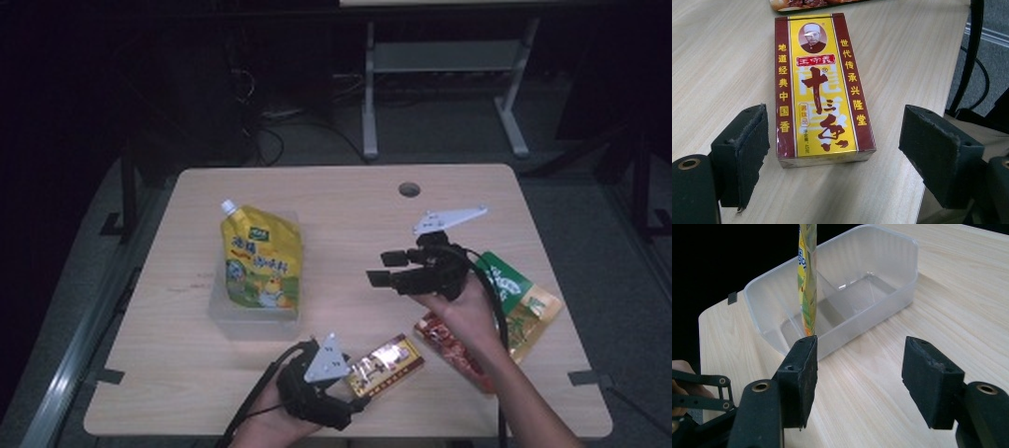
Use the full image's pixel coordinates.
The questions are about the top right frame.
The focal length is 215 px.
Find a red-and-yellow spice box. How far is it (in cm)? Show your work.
Location: (821, 86)
Endpoints: (776, 92), (860, 86)
Apparent span = sqrt((860 - 776)**2 + (92 - 86)**2) = 84 px
Actual span ~ 5.7 cm
Depth = focal length * actual span / apparent span = 215 * 5.7 / 84 = 14.6 cm
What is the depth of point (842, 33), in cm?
16.7
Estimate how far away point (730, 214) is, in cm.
13.0
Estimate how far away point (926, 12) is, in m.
0.22
